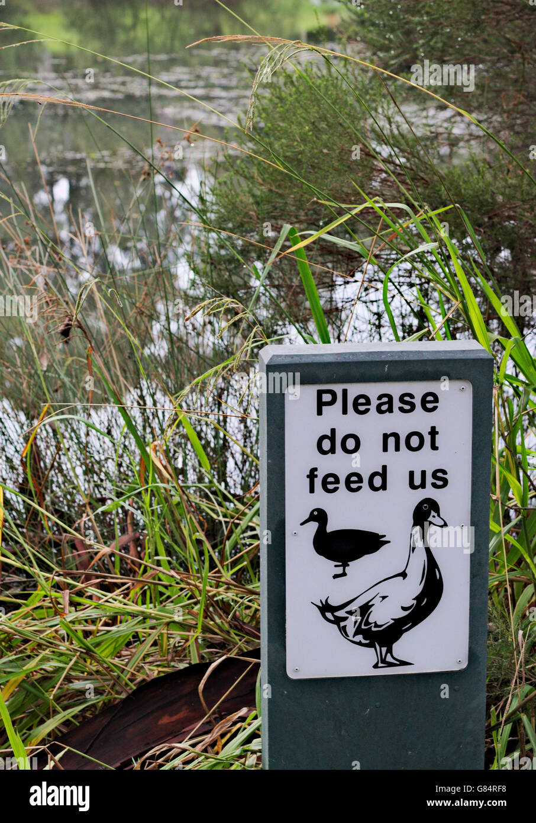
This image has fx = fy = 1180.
The sign's metal plate sits one hundred eighteen centimetres from the camera.
The distance between the lens and the point at (332,430) is one hundred seventeen centimetres.
The point at (83,695) lies at roughly one hundred fifty-nine centimetres from the camera.
A string stretched from the point at (83,695) to the sign's metal plate near (398,517) would measure sixty-three centimetres.
The depth of the point at (412,622) is one hundred nineteen centimetres.
The camera is separated from the point at (304,392) by one hundred sixteen centimetres.
The Euclidean distance from the point at (304,392) to the point at (332,430) measures five centimetres.
